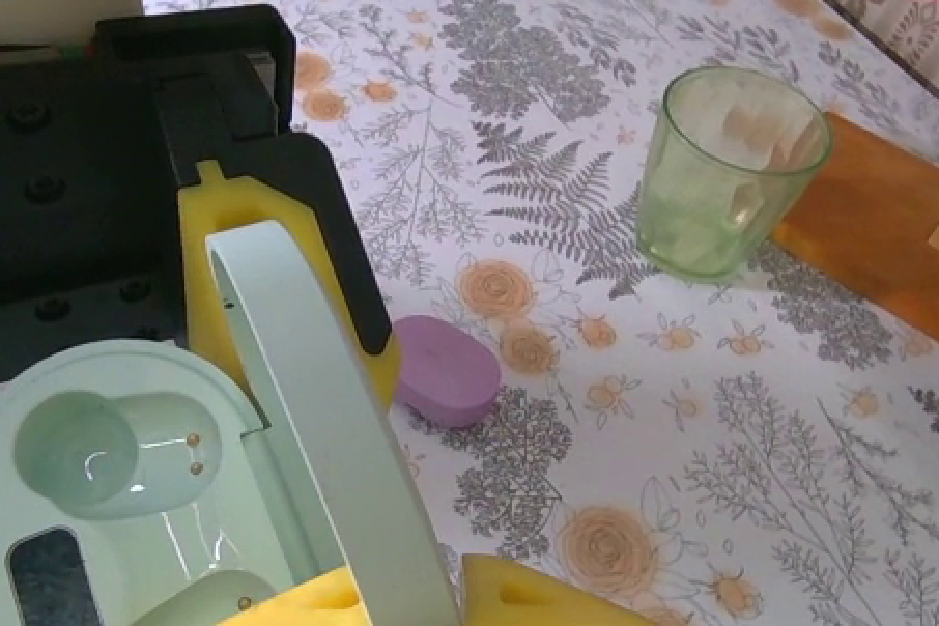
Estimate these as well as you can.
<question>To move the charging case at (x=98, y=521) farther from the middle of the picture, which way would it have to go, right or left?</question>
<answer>left</answer>
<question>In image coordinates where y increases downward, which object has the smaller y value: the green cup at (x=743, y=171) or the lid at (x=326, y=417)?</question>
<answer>the green cup</answer>
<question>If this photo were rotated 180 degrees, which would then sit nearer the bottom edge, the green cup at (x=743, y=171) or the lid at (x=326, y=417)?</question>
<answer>the green cup</answer>
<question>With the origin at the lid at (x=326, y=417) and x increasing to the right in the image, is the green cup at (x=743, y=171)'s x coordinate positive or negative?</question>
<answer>positive</answer>
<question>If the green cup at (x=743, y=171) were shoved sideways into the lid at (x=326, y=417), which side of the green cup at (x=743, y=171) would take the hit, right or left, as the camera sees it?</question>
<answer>left</answer>
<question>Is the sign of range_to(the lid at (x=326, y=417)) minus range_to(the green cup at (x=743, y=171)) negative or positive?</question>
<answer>negative</answer>
